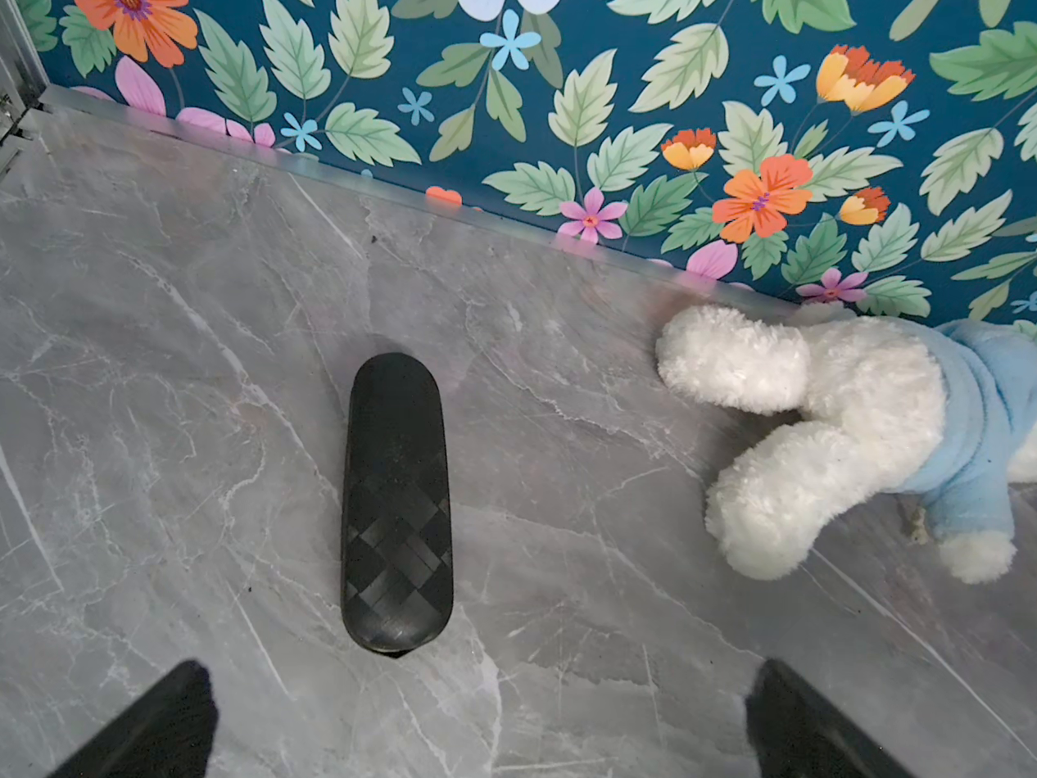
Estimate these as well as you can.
**Question:** If only the left half of the picture were kept, would the plush toy be cropped out? Return JSON.
**Answer:** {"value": "yes"}

**Question:** What sign is the plush toy's horizontal offset from centre if leftward counts as positive, negative or positive? Return JSON.
**Answer:** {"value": "negative"}

